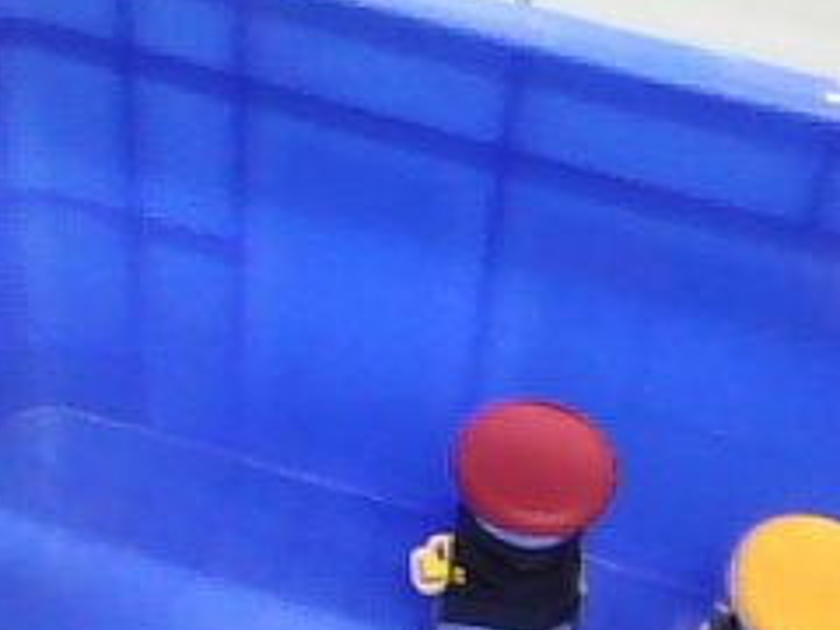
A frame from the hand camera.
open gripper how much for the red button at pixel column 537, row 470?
It measures about 37 mm.
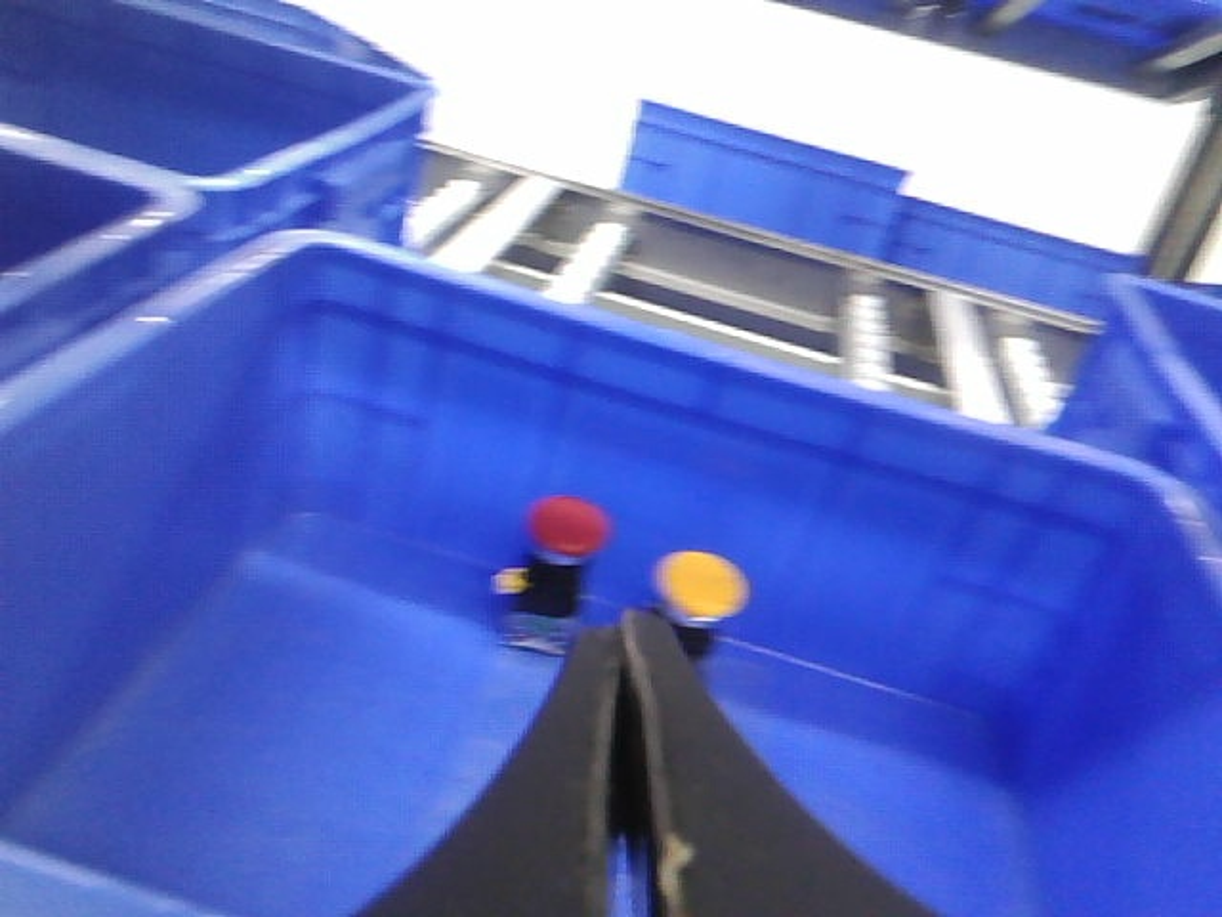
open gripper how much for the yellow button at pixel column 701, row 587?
It measures about 41 mm.
